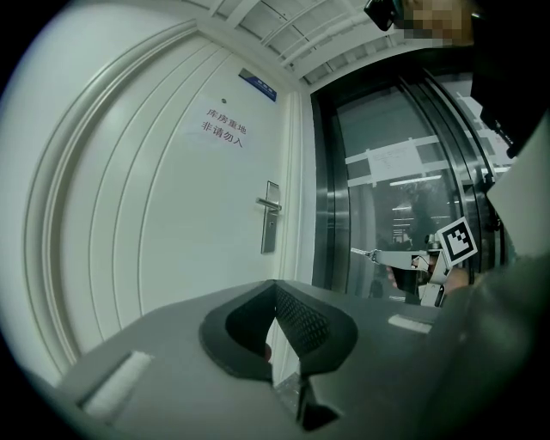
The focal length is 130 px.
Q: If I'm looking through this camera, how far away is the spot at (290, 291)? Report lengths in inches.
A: 3.4 in
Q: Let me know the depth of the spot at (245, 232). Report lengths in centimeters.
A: 50.1 cm
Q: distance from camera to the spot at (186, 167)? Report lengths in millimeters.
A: 370 mm
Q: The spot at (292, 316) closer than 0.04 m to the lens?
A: no
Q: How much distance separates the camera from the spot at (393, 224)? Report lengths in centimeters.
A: 57.2 cm
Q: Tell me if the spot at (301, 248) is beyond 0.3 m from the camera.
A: yes
